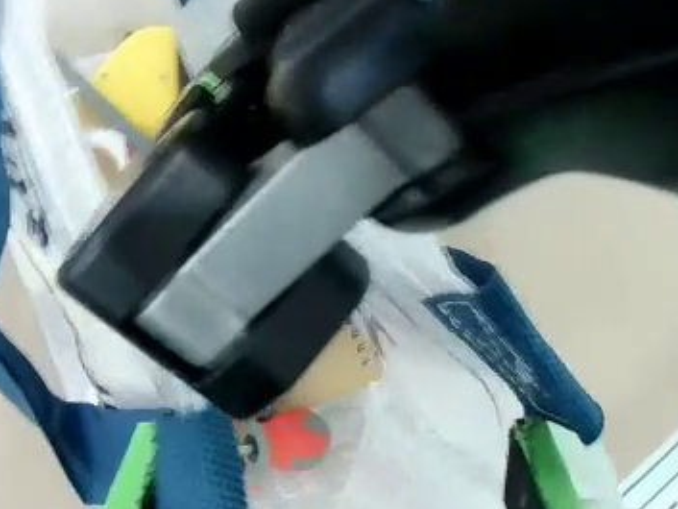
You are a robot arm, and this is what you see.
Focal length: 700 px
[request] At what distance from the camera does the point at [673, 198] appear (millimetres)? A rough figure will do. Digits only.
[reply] 459
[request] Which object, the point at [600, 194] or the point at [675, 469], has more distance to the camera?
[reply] point at [675, 469]
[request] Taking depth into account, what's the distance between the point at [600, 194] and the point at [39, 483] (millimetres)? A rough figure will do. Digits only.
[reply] 394
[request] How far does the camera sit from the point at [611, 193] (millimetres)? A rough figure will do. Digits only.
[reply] 446
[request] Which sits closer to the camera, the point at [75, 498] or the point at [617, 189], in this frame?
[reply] point at [75, 498]
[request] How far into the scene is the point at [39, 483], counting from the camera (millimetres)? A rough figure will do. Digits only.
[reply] 356
